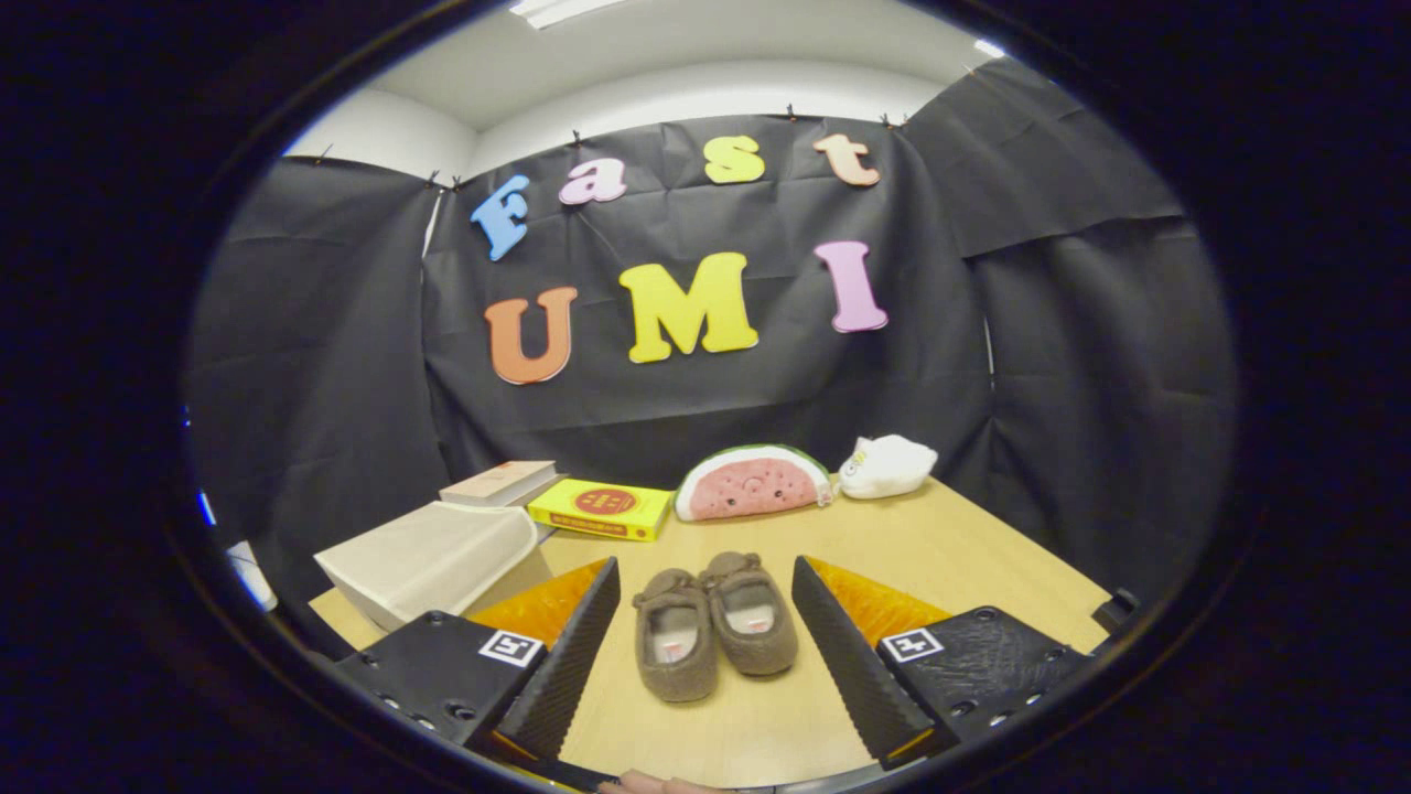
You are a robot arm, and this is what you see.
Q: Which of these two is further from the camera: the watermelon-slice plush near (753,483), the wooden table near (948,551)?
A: watermelon-slice plush
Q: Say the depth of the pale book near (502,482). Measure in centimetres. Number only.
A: 65
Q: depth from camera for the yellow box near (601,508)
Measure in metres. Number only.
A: 0.62
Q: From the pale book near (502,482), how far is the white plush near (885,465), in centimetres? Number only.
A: 77
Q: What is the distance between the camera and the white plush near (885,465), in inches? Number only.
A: 23
